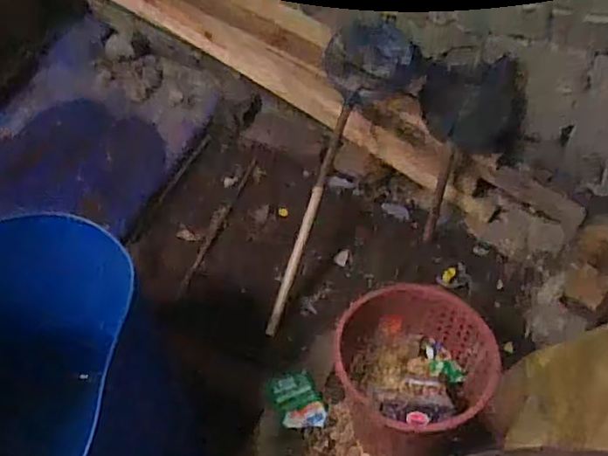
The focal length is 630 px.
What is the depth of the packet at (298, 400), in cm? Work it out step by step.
Opposite edges: (287, 373), (309, 427)
Physical span ≈ 12.3 cm
Span in pixels = √((309 − 287)² + (427 − 373)²) = 58 px
Distance = focal length × physical span ÷ span in pixels = 630 × 12.3 ÷ 58 = 133.6 cm
